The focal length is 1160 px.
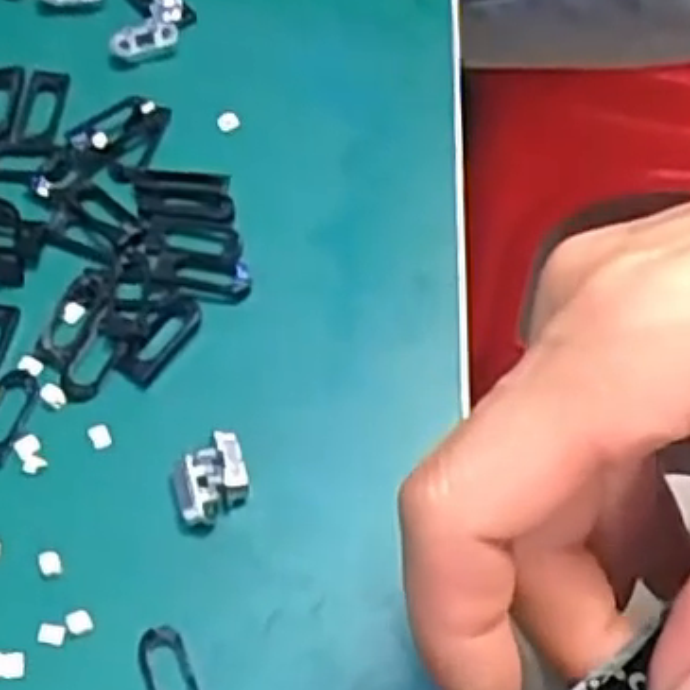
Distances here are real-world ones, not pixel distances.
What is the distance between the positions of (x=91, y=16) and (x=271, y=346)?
13.3 centimetres

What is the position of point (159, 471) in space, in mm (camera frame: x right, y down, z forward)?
(-50, 35, 317)

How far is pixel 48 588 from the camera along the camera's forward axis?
0.301 meters

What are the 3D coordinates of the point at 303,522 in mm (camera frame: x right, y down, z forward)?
(-11, 49, 312)

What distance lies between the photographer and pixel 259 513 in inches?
12.29

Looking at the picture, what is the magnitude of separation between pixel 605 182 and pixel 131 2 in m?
0.449

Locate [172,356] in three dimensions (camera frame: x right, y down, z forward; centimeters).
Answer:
(-4.9, 0.4, 33.4)

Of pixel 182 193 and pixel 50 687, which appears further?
pixel 182 193

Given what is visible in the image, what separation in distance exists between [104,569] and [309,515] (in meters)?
0.056

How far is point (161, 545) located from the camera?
1.010 ft

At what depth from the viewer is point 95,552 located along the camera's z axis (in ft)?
1.006

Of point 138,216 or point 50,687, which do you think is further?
point 138,216

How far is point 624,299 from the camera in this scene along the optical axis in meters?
0.180

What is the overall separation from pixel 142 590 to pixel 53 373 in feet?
0.230

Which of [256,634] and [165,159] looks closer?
[256,634]

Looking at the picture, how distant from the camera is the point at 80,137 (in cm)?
36.7

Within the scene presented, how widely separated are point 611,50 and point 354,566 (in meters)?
0.473

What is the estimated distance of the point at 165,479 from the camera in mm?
316

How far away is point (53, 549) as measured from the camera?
0.307 m

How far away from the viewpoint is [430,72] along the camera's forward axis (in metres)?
0.380

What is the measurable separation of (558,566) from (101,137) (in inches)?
8.65
